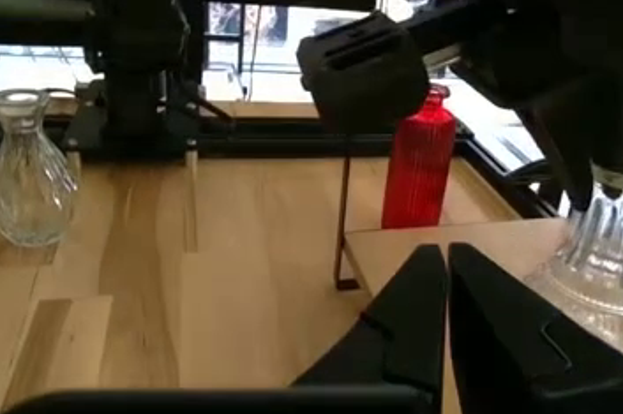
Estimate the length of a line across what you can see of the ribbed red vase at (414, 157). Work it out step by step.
Physical span ≈ 4.8 cm
Endpoints: (392, 153), (448, 164)
Span in the image = √((448 - 392)² + (164 - 153)²) = 57 px
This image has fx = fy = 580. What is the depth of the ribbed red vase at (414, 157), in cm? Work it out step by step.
Depth = focal length · physical span / span in the image = 580 · 4.8 / 57 = 48.8 cm
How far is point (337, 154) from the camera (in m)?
0.655
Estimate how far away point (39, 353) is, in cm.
33.6
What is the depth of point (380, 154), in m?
0.666
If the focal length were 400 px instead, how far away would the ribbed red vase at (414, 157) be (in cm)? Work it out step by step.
Depth = focal length · physical span / span in the image = 400 · 4.8 / 57 = 33.7 cm
